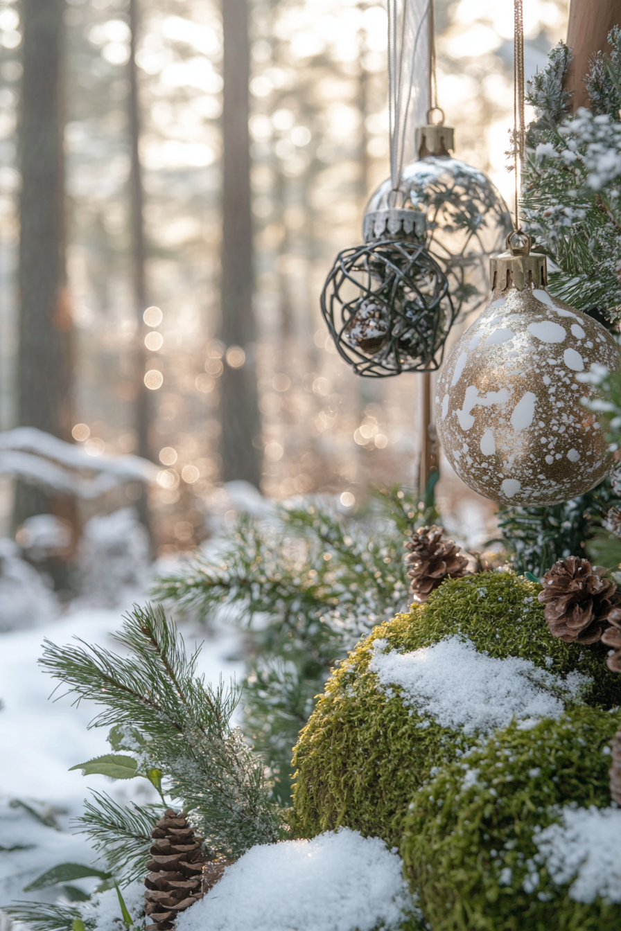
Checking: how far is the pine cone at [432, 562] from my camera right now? The depth of the pine cone at [432, 562] is 39.6 cm.
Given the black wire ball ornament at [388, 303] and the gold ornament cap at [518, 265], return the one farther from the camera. In this photo, of the black wire ball ornament at [388, 303] and the gold ornament cap at [518, 265], the more distant one is the black wire ball ornament.
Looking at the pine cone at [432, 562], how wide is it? The width of the pine cone at [432, 562] is 3.6 cm.
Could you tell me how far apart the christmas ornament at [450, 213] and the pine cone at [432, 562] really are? The christmas ornament at [450, 213] and the pine cone at [432, 562] are 18.3 cm apart.
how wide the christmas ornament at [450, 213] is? The width of the christmas ornament at [450, 213] is 7.3 cm.
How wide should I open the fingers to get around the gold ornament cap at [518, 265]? A grasp on the gold ornament cap at [518, 265] requires a jaw opening of about 2.4 cm.
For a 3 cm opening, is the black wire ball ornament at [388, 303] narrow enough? no
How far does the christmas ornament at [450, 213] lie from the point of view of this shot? The camera is separated from the christmas ornament at [450, 213] by 43.2 cm.
